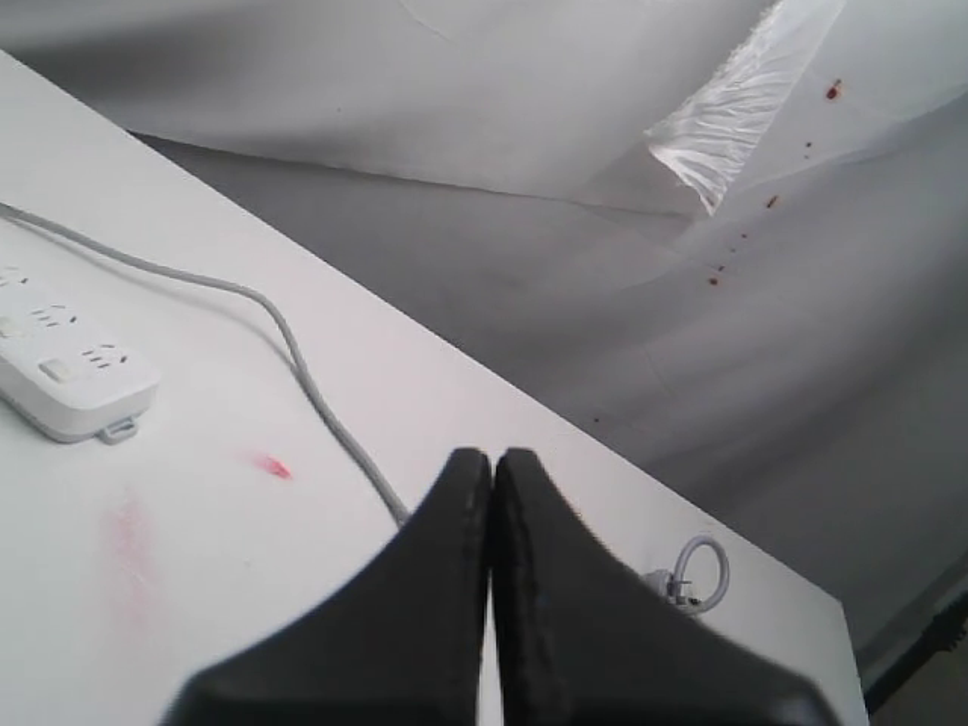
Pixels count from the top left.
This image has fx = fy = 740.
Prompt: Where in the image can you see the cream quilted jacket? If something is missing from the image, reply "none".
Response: none

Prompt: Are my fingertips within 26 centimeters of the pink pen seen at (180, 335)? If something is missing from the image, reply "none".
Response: none

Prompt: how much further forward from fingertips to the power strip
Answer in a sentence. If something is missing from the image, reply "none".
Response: Only counting the approach direction, the power strip is forward of the fingertip plane by 28.6 centimeters.

